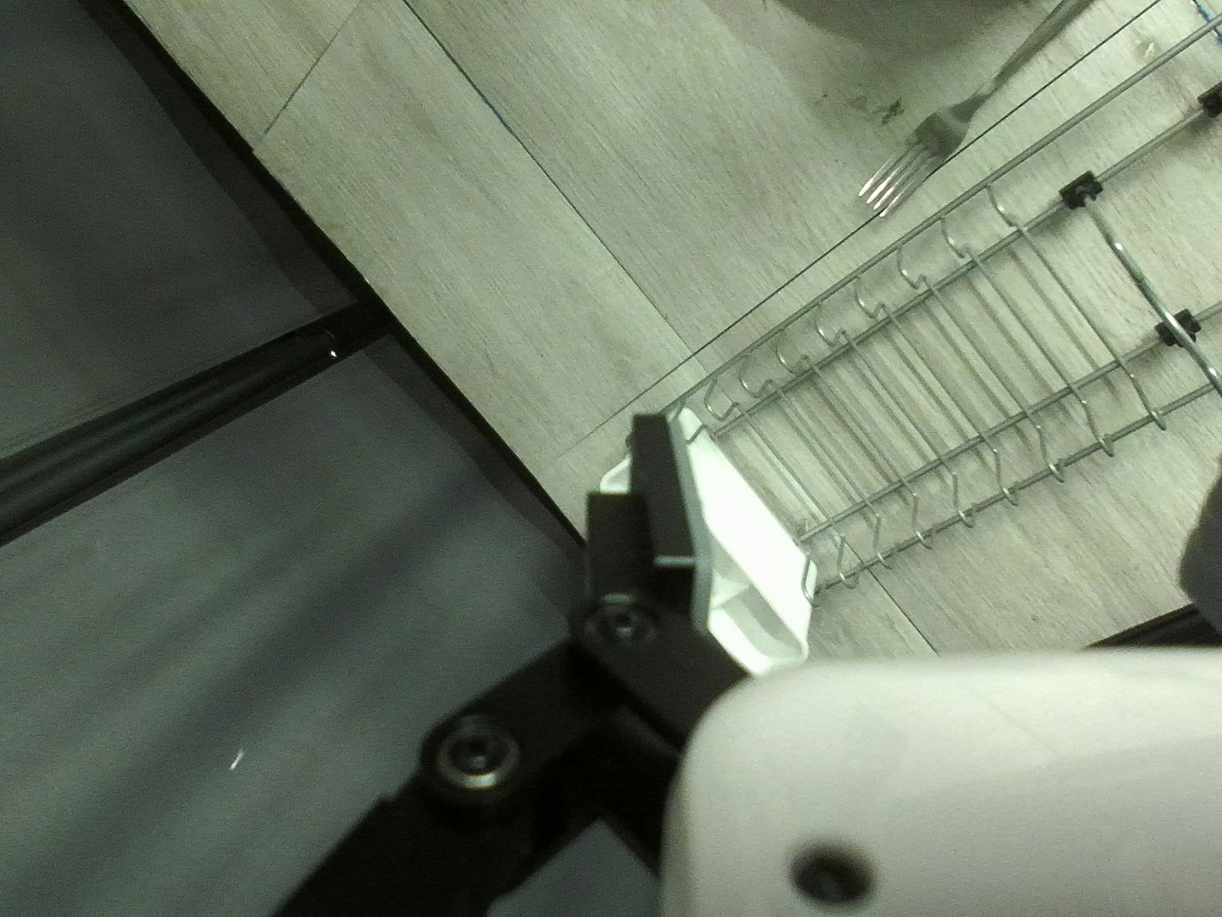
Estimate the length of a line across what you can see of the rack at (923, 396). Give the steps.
Real size ≈ 16.5 cm
Edges: (965, 191), (1134, 431)
Apparent size = sqrt((1134 - 965)^2 + (431 - 191)^2) = 294 px
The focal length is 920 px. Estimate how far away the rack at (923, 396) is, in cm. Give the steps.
Distance from the camera = focal length * real size / apparent size = 920 * 16.5 / 294 = 51.6 cm
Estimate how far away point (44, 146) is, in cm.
60.4
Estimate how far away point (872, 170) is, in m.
0.512
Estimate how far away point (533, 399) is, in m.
0.650
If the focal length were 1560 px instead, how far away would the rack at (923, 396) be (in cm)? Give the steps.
Distance from the camera = focal length * real size / apparent size = 1560 * 16.5 / 294 = 87.6 cm
